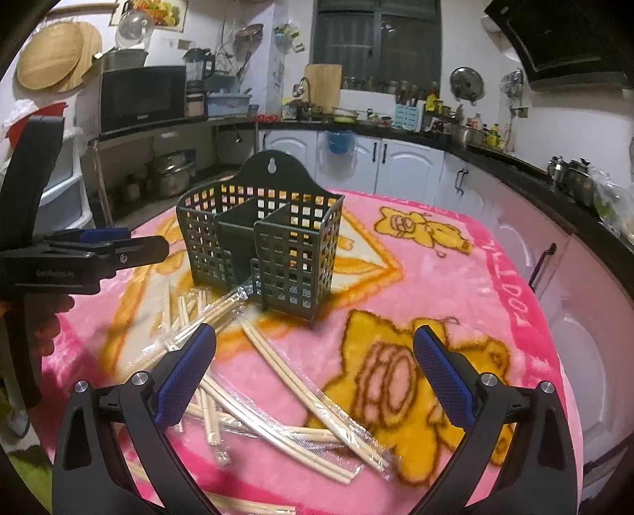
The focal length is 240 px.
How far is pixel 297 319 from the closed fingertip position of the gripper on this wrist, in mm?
138

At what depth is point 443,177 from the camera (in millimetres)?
1257

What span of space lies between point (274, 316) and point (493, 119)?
2199mm

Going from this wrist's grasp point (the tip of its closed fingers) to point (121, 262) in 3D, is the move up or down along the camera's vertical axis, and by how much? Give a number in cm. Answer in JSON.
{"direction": "up", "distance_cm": 3.5}

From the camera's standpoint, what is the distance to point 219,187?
0.976 ft

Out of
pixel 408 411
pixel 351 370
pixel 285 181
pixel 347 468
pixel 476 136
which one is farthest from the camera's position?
pixel 476 136

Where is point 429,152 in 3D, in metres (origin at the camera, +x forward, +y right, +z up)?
(1.275, 0.709, 0.665)

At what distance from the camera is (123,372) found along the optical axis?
0.171m

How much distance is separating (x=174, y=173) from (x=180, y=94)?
381mm

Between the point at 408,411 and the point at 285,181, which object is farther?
the point at 285,181

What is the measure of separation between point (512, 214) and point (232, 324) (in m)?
0.690

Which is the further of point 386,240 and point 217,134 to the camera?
point 217,134

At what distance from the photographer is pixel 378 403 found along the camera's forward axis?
0.590 ft

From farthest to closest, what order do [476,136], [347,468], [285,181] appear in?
[476,136] > [285,181] > [347,468]

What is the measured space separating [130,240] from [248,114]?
169.1 cm

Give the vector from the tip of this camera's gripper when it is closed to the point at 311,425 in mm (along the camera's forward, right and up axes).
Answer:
(33, -4, -96)

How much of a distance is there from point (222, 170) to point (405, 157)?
3.930 ft

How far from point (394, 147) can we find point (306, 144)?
1.882 ft

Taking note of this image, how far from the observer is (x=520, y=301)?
0.933ft

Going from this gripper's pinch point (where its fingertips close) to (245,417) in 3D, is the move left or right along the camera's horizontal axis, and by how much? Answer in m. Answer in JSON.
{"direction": "left", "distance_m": 0.053}

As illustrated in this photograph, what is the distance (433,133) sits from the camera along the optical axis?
148.0 cm

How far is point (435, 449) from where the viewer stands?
0.135m

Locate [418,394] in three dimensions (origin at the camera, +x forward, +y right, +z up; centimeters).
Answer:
(18.4, 9.5, -12.3)

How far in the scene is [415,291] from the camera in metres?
0.307

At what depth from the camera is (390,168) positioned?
1.412 metres

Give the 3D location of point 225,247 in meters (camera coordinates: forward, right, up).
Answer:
(0.250, -0.096, 0.014)

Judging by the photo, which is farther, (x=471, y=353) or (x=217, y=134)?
(x=217, y=134)
